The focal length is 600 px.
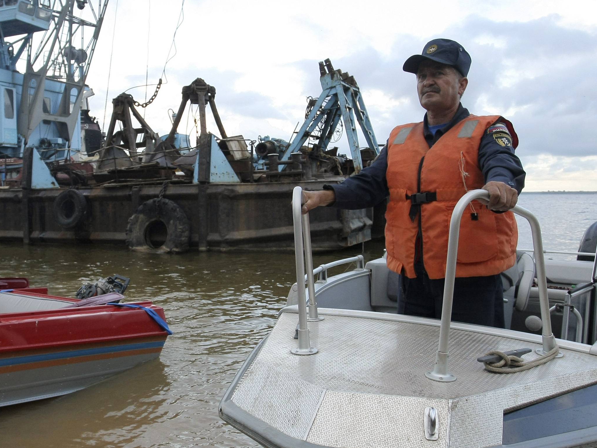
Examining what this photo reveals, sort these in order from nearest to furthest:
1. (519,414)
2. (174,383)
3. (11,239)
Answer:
1. (519,414)
2. (174,383)
3. (11,239)

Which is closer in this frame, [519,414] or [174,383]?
[519,414]

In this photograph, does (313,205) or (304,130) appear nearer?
(313,205)

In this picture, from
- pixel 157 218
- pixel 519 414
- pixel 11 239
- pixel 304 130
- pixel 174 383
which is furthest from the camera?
pixel 304 130

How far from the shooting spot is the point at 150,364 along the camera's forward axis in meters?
5.22

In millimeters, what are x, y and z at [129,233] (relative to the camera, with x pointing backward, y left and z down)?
(-13855, 4024, 234)

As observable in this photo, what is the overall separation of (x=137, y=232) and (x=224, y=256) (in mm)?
2449

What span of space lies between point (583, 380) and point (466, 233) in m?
0.69

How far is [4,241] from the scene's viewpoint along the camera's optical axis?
1659 cm

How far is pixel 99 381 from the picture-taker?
4.74 m

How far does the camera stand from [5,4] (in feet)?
67.4

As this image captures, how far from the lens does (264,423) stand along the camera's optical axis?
2153 millimetres

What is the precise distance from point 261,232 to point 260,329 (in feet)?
24.2

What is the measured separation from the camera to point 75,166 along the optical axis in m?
17.7

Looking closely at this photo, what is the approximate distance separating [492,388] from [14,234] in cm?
1662

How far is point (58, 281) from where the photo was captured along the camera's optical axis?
9746 millimetres

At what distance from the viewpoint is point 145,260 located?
12.6 metres

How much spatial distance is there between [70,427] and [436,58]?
3.27 metres

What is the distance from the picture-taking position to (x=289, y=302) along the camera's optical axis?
356 centimetres

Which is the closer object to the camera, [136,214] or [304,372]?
[304,372]

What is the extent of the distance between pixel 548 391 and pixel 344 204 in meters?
1.24

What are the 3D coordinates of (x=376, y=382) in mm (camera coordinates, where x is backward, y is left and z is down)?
(-2253, -282, 586)

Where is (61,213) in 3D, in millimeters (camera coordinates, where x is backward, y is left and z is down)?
(-15184, 6270, -278)
